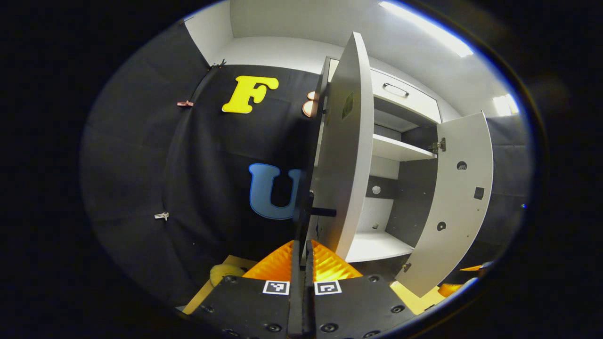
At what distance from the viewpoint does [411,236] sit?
1.549 feet

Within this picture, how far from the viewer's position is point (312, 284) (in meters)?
0.06

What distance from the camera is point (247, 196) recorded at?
2.363ft

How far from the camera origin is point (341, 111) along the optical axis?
0.661 feet

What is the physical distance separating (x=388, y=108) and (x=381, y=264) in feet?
2.69

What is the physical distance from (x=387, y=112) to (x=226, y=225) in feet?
3.26

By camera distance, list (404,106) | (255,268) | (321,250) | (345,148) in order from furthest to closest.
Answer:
(404,106) > (345,148) > (321,250) > (255,268)

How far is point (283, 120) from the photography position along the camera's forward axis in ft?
2.46

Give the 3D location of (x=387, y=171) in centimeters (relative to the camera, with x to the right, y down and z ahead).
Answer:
(44.3, 0.0, 68.5)

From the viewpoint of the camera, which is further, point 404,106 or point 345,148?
point 404,106

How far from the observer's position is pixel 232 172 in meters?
0.71

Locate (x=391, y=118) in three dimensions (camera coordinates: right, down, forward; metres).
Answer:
(0.404, -0.268, 0.543)

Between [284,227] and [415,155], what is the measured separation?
2.396 ft

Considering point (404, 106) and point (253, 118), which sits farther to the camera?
point (253, 118)

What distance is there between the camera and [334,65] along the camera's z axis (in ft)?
1.27

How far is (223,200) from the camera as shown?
706 mm

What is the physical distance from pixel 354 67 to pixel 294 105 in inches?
26.78

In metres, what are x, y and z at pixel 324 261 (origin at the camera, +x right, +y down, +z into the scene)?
(0.018, 0.076, 0.093)

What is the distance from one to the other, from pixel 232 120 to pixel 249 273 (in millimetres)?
817

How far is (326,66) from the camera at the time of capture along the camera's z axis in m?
0.39

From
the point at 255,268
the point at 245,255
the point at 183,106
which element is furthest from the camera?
the point at 245,255

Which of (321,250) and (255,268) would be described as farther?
(321,250)

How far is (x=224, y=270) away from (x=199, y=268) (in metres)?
0.52
